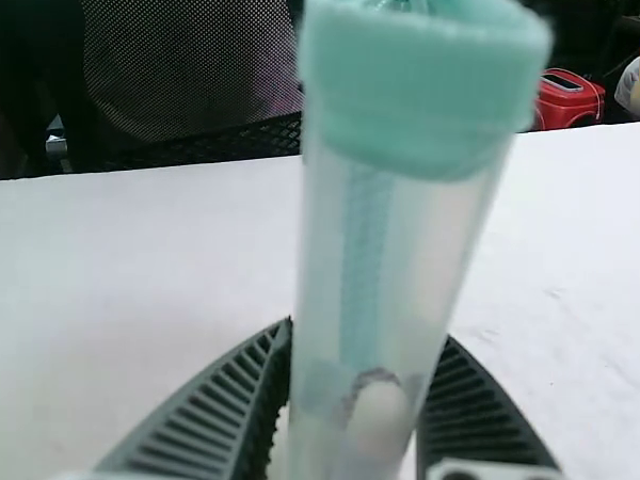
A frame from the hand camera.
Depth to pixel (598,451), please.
23.2 centimeters
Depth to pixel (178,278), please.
30.8 centimeters
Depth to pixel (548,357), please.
27.8 centimeters
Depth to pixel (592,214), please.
38.8 centimeters
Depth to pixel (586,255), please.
34.8 centimeters
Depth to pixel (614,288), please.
32.1 centimeters
